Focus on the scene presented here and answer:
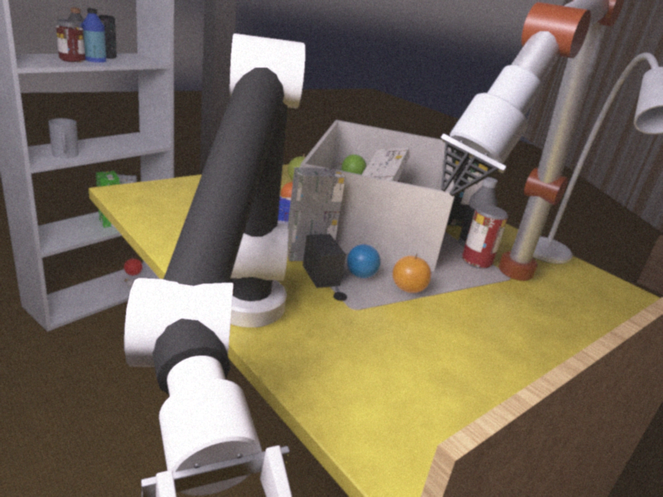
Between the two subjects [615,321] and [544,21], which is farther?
[615,321]

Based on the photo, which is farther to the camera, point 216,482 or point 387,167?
point 387,167

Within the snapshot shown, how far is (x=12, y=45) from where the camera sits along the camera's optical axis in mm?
1461

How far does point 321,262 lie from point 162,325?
44.3cm

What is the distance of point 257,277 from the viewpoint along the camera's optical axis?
0.804 meters

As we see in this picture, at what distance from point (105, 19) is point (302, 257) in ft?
4.150

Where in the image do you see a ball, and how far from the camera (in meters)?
(363,261), 0.961 meters

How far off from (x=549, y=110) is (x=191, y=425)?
570.2 cm

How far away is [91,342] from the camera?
1886 mm

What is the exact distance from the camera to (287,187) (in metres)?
1.231

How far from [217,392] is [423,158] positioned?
1043mm

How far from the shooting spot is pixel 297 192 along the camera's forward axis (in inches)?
37.50

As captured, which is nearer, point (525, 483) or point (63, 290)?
point (525, 483)

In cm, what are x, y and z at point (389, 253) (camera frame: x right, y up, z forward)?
(11.7, -0.9, 106.4)

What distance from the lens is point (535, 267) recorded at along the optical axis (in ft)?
3.528

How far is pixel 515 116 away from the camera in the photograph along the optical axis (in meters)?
0.613

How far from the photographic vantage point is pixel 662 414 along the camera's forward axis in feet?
6.488

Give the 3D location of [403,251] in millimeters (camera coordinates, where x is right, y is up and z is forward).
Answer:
(145, -6, 1057)
